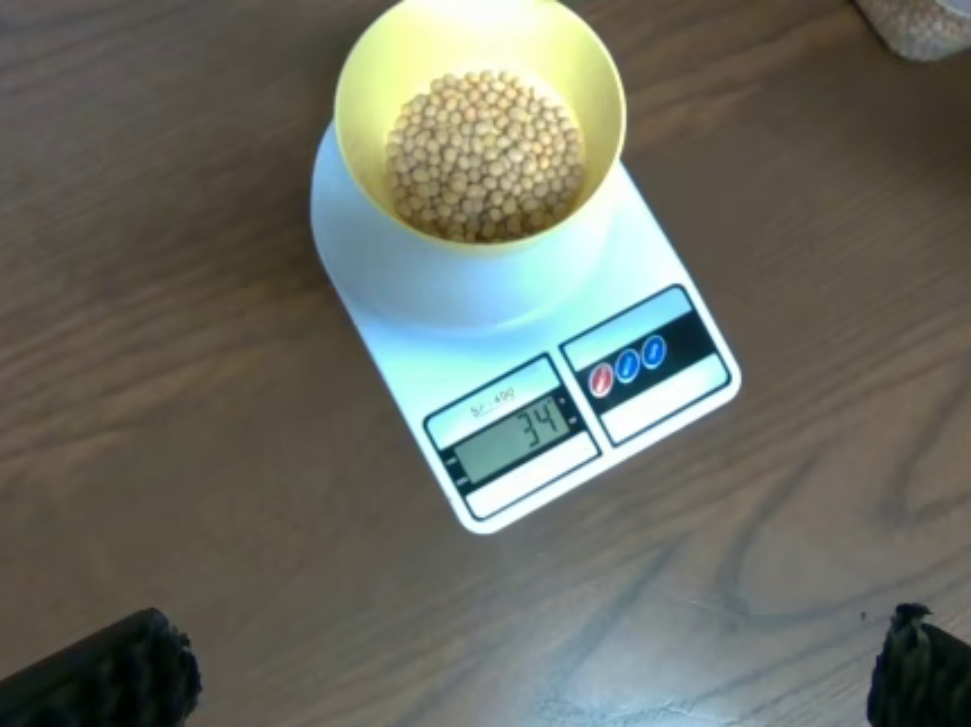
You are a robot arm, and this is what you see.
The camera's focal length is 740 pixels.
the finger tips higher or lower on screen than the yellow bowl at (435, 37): Lower
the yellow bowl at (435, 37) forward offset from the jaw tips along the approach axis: 0.291 meters
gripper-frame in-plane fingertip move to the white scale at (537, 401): Left: 0.001 meters, down: 0.077 meters
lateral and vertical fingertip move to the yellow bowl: Left: 0.046 meters, up: 0.077 meters
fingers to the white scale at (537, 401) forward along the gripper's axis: 0.239 meters
